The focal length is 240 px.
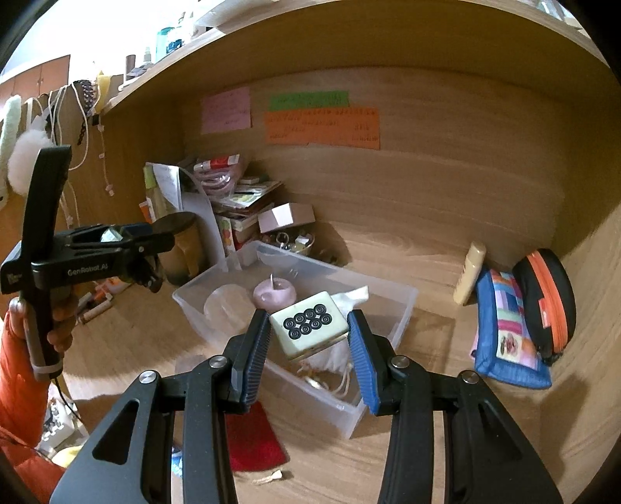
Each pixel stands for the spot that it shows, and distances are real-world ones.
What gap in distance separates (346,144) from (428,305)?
0.906ft

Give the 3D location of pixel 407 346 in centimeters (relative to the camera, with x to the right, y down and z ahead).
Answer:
(12.7, 11.4, 27.1)

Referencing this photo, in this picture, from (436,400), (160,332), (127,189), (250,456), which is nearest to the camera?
(436,400)

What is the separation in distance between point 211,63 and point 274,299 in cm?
31.8

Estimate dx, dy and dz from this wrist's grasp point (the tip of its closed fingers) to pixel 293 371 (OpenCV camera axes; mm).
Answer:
(-17, 93, 121)

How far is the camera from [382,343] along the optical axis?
0.090 metres

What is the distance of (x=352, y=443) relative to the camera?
17.5 cm

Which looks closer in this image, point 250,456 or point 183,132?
point 250,456

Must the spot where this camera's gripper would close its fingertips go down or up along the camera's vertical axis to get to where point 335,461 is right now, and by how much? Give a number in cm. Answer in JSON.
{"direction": "down", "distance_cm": 15.3}

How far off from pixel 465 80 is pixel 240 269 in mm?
439

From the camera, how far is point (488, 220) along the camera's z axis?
0.918 ft

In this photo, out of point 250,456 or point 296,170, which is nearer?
point 250,456

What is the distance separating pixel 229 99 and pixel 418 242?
0.437m

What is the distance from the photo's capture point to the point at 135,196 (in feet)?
1.337

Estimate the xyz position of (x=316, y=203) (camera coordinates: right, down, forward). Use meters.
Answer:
(0.016, -0.094, 0.412)

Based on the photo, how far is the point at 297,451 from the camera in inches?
6.71

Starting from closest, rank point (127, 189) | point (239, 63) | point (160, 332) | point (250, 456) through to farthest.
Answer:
point (250, 456) < point (239, 63) < point (160, 332) < point (127, 189)

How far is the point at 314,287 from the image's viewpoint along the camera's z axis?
344mm

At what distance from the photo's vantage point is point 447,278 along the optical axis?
1.174 feet

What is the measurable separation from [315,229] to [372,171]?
0.152 metres

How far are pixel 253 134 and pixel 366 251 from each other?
0.299 metres

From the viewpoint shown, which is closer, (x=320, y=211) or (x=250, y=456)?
(x=250, y=456)

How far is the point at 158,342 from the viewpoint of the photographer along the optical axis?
0.281 m

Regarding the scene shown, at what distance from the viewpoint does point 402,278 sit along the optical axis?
0.390 meters

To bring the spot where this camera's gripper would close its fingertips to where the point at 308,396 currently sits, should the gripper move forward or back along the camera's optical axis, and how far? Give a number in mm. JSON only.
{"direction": "forward", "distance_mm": 47}

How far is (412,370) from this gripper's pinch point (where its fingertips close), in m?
0.068

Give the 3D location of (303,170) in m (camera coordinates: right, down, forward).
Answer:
(-0.006, -0.148, 0.392)
